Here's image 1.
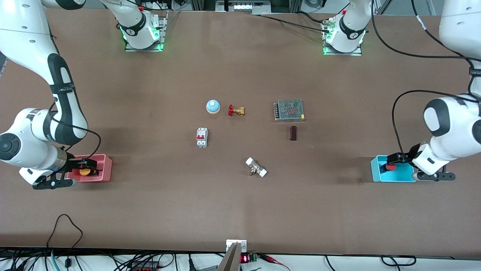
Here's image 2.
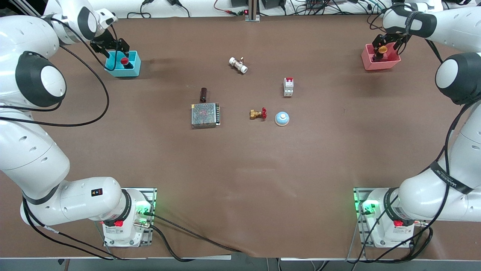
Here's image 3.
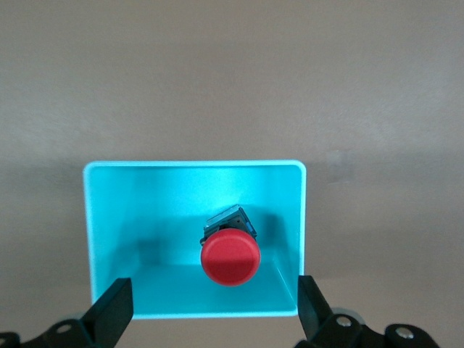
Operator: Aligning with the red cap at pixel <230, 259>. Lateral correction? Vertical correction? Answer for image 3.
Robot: right: 0.8 cm / up: 0.9 cm
